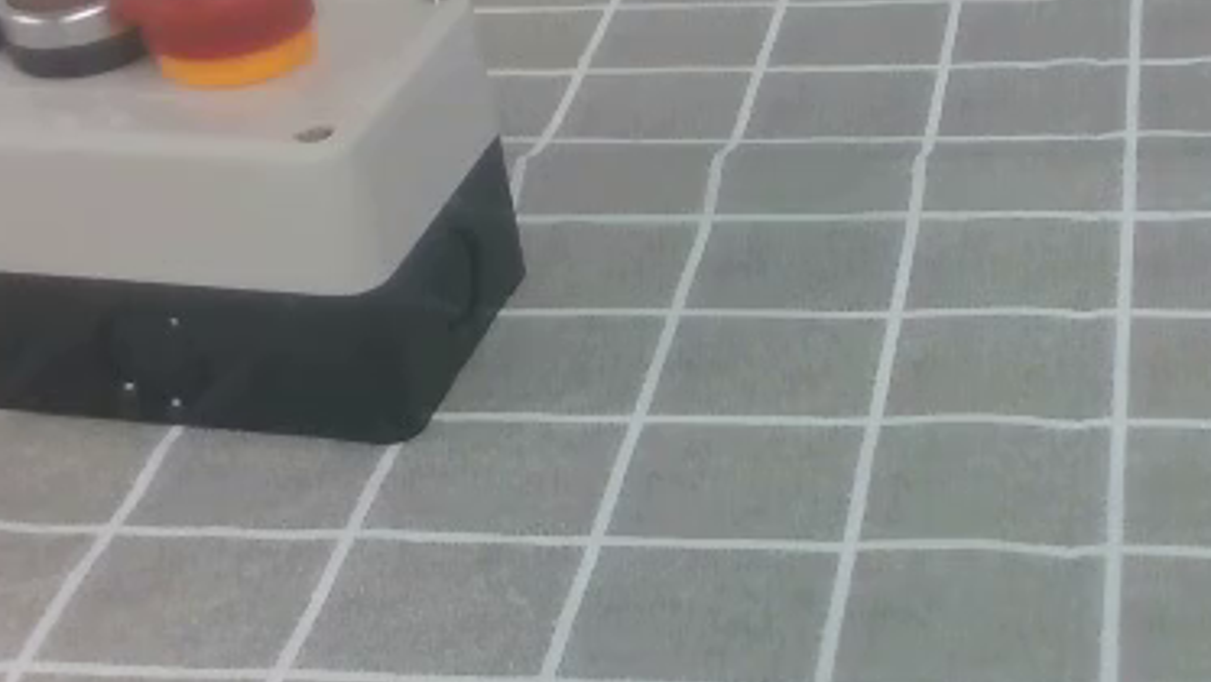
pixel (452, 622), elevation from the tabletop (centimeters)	0.0
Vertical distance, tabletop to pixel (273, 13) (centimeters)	7.9
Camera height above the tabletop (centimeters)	22.8
